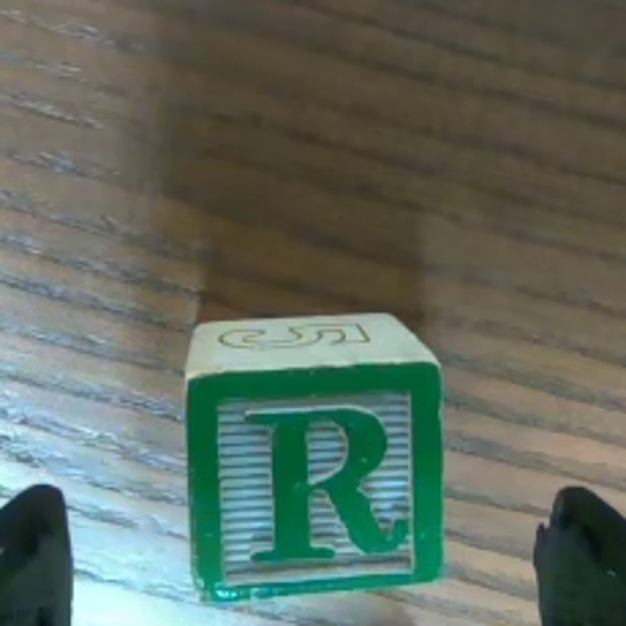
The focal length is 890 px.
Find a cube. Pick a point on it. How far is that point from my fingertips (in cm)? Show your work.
Where the fingertips would meet: pixel (291, 539), depth ≈ 9.5 cm
Cube: pixel (314, 445), depth ≈ 10.1 cm
Forward = object depth - fingertip depth = 10.1 - 9.5 = 0.6 cm
Right of the fingertips ≈ 0.2 cm
Down from the fingertips ≈ -0.9 cm
Distance = √(forward² + right² + down²) = √(0.6² + 0.2² + (-0.9)²) = 1.1 cm
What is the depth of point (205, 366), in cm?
10.3
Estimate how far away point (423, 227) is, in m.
0.133
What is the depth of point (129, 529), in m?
0.132
